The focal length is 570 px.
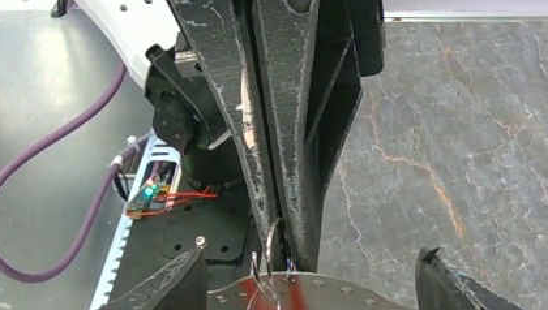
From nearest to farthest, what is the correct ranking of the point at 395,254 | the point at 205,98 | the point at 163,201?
the point at 205,98, the point at 395,254, the point at 163,201

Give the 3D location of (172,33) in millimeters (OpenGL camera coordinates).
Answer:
(-71, 86, -417)

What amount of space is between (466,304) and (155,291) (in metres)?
0.059

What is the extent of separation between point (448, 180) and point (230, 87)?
1.234ft

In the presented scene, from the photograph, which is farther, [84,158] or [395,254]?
[84,158]

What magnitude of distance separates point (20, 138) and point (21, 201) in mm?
85

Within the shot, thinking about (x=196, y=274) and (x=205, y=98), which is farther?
(x=205, y=98)

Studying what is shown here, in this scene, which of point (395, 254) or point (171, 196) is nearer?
point (395, 254)

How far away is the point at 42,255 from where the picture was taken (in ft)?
1.620

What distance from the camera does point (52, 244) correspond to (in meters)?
0.500

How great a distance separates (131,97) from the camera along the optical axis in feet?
2.014

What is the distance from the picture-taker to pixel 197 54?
0.161 metres

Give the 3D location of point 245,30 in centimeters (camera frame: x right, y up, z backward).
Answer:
(-0.7, 3.3, -15.7)

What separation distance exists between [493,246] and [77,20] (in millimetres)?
550

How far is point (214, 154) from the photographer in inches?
18.53

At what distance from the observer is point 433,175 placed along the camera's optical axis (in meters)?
0.499

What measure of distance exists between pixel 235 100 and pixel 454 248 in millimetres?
341

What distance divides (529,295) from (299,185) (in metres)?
0.330

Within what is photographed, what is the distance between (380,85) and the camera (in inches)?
22.96

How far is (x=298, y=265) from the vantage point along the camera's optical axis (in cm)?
16.6

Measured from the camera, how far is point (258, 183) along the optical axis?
0.534 feet

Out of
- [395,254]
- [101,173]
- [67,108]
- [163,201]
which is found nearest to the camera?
[395,254]

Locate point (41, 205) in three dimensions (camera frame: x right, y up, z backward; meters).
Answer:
(-0.212, -0.047, -0.530)
